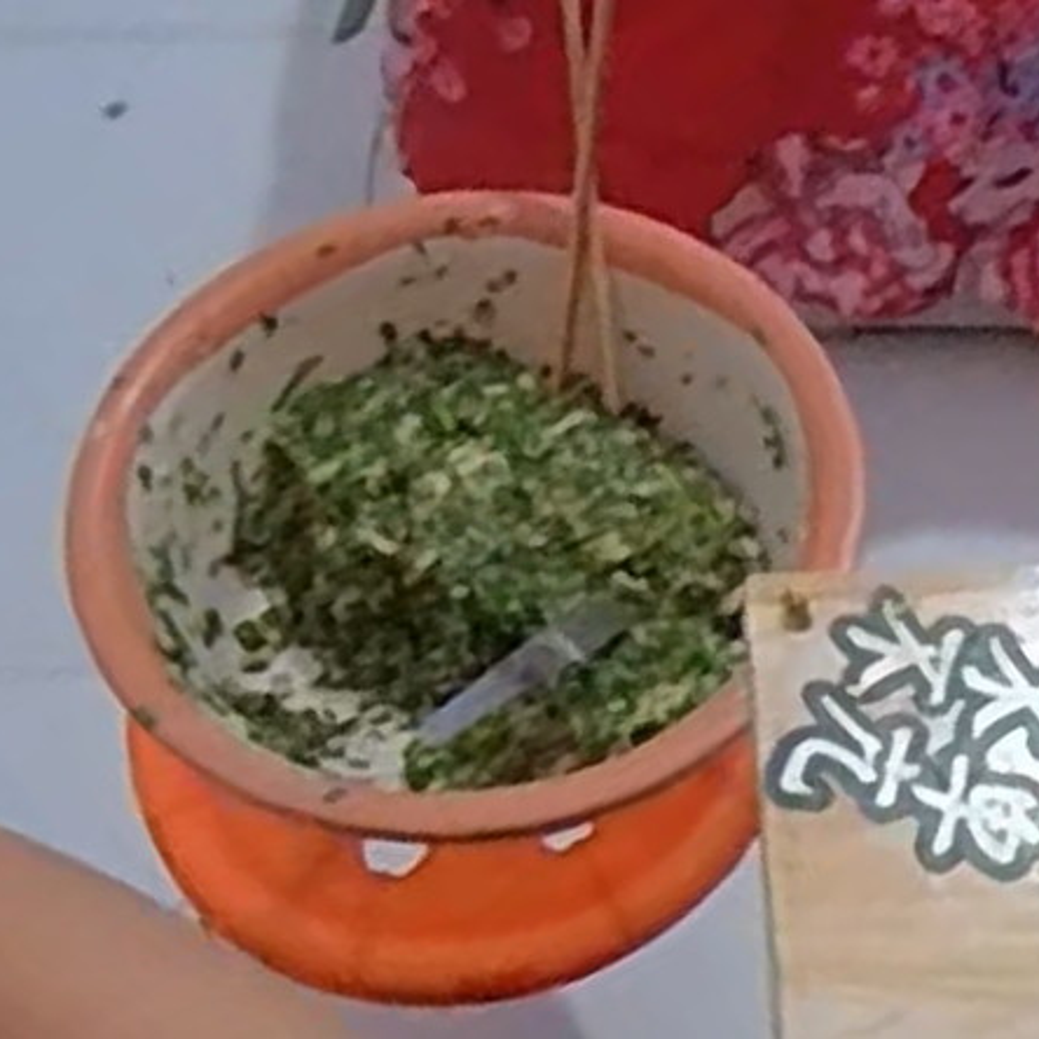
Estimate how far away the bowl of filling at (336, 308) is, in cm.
72.5
